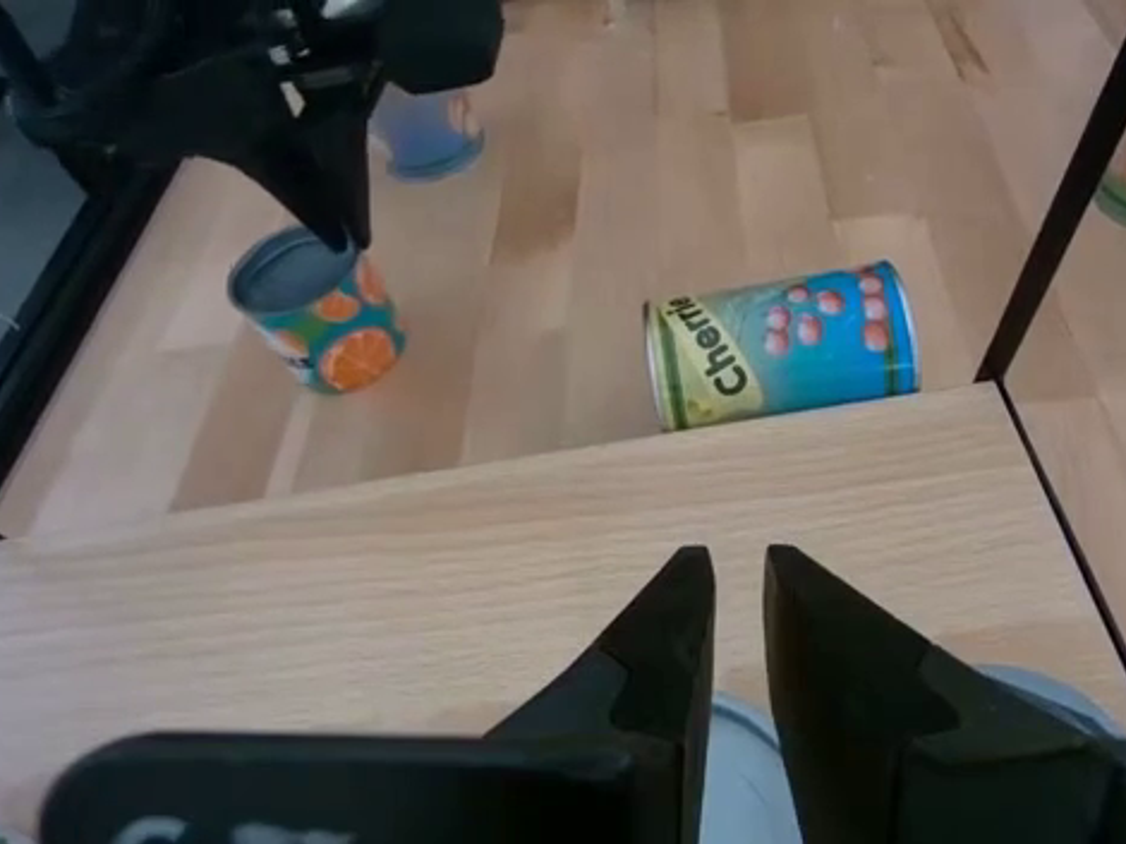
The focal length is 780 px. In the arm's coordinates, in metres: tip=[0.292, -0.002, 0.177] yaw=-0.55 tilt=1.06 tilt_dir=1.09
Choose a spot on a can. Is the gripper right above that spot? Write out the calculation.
Can: pixel (789, 346)
Spot straight below the gripper: (751, 764)
Gap right in the picture ≈ 0.025 m
Gap up in the picture ≈ 0.156 m
Picture right, in the arm's axes = (cos(yaw), sin(yaw)) = (cos(-0.55), sin(-0.55)) = (0.853, -0.523)
Picture up, in the arm's axes = (-sin(yaw), cos(yaw)) = (0.523, 0.853)
Move = gap right × picture right + gap up × picture up = 0.025 × (0.853, -0.523) + 0.156 × (0.523, 0.853) = (0.103, 0.120) m
Target = tip + move = (0.292, -0.002) + (0.103, 0.120) = (0.395, 0.118) m
Length of the move = √(0.103² + 0.120²) = 0.158 m
Lined up (within 0.02 m)? 0.158 ≥ 0.02, so no
